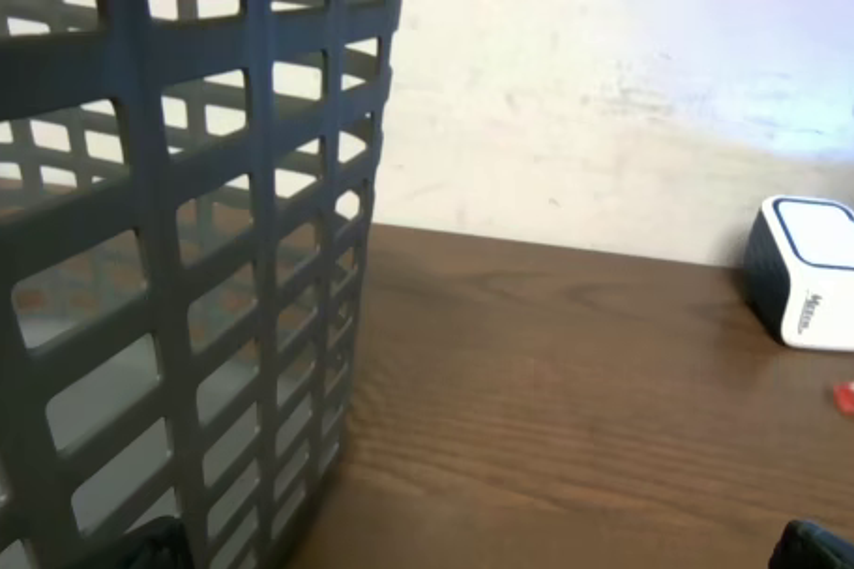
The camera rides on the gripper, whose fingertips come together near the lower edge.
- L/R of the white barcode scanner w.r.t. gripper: Right
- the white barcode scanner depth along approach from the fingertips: 35.9 centimetres
